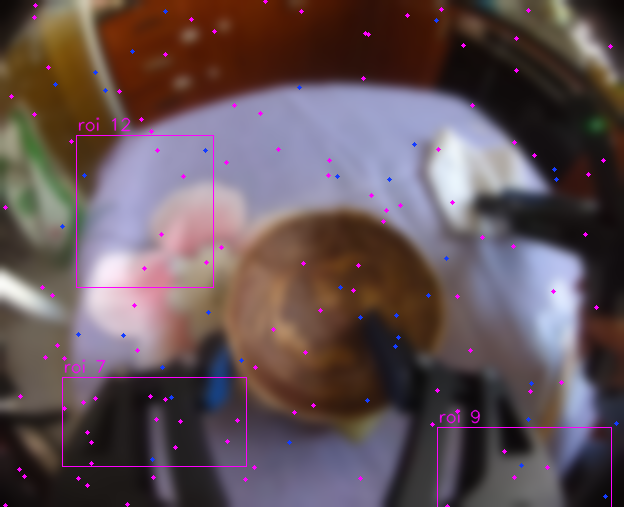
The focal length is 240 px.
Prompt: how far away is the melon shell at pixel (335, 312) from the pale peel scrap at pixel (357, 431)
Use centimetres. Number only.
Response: 6.5

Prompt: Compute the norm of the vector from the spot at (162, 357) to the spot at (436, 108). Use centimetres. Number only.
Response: 42.7

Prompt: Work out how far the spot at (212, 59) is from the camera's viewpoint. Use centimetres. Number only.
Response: 73.0

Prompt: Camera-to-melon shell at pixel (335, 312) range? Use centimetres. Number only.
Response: 12.6

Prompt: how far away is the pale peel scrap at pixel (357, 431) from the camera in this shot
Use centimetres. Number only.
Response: 8.7

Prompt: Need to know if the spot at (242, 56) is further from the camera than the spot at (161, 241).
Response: yes

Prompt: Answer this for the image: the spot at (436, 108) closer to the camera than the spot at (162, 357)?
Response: no

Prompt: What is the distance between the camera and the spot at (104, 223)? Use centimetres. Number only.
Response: 13.2

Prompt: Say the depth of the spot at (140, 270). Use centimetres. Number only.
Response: 13.0

